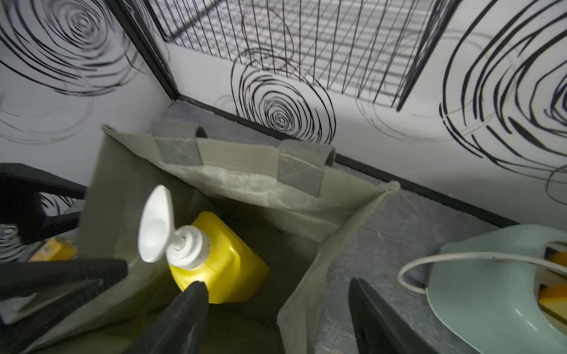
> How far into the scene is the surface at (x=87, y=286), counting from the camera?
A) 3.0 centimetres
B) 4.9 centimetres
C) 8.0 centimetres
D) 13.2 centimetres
D
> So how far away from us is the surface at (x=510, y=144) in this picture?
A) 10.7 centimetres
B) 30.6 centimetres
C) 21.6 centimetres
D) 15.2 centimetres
B
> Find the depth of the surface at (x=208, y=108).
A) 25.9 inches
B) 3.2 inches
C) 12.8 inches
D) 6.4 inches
A
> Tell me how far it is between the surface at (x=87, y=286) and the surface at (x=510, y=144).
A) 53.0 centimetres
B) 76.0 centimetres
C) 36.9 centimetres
A
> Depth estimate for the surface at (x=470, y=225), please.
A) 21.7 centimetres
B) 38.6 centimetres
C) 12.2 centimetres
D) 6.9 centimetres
B
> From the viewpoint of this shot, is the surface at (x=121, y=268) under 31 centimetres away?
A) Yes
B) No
A
